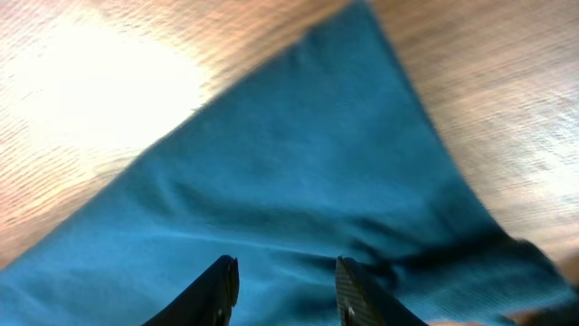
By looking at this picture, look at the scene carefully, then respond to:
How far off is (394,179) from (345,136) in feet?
0.104

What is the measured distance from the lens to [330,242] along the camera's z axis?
16.4 centimetres

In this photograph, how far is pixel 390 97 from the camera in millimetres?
123

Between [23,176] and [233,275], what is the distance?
197 millimetres

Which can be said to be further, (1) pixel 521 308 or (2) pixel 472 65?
(1) pixel 521 308

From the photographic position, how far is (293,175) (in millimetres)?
148

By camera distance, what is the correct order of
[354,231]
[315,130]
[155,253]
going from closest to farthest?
1. [315,130]
2. [354,231]
3. [155,253]

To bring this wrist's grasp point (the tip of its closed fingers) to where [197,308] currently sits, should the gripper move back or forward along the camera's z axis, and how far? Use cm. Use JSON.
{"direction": "back", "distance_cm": 3.6}

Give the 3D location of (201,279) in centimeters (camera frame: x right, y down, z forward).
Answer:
(-2.1, 2.9, 7.2)

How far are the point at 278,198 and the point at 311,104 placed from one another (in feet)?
0.179

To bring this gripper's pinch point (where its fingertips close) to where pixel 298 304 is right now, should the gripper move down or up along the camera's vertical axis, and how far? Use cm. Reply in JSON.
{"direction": "down", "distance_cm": 6.1}

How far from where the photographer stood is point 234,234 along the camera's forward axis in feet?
0.562

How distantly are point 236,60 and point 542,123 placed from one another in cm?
12.9

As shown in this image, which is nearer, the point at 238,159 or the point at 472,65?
the point at 472,65

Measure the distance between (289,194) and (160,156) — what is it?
0.074 metres

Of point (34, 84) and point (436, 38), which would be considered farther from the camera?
point (34, 84)

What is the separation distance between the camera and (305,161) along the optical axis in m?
0.143

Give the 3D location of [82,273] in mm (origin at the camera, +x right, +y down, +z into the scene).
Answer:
(-162, 88, 231)

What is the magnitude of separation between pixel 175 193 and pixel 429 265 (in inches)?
5.75

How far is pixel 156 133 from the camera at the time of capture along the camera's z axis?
6.22 inches

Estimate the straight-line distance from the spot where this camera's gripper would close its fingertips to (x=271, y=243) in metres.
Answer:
0.077

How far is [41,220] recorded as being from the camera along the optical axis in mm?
217

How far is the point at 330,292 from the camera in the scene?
7.26 inches

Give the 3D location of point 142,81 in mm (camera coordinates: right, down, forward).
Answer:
(-72, -40, 146)

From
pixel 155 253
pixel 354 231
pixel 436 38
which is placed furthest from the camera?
pixel 155 253

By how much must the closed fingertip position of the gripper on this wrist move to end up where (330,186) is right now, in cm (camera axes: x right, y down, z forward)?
(2.2, -2.2, 5.2)

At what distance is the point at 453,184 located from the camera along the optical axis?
13.6cm
